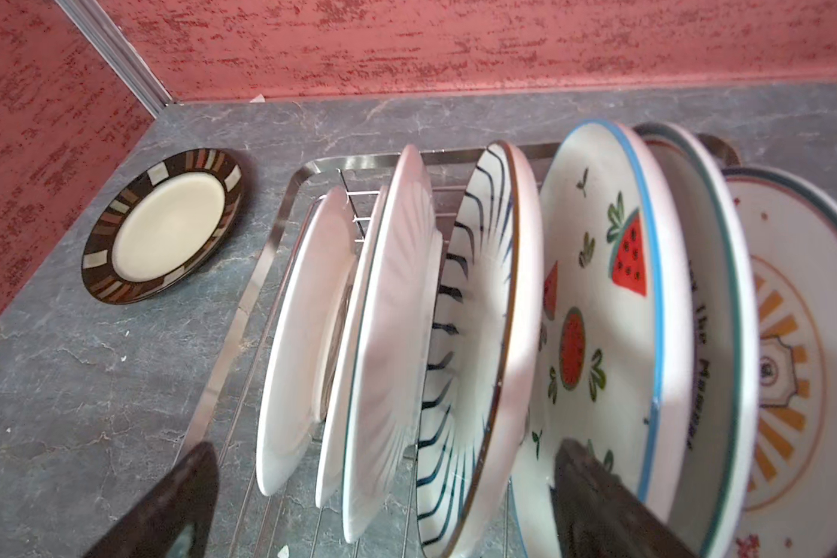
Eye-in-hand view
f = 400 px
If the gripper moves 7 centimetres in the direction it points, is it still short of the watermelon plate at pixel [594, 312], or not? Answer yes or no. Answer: yes
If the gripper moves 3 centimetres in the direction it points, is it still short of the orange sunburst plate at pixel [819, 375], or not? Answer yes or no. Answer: yes
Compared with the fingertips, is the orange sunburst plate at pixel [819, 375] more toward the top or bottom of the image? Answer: The orange sunburst plate at pixel [819, 375] is nearer the top of the image than the fingertips.
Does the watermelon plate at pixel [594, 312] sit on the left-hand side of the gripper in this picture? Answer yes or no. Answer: no
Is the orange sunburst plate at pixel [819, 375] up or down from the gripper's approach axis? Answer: Move the gripper down.
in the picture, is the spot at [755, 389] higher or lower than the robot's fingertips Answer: The spot at [755, 389] is higher in the picture.
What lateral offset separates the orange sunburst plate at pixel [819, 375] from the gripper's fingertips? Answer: Probably 6.4 inches right.
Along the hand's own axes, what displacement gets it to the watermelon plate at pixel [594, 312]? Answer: It's 4.0 inches right, 1.0 inches down and 3.6 inches forward.
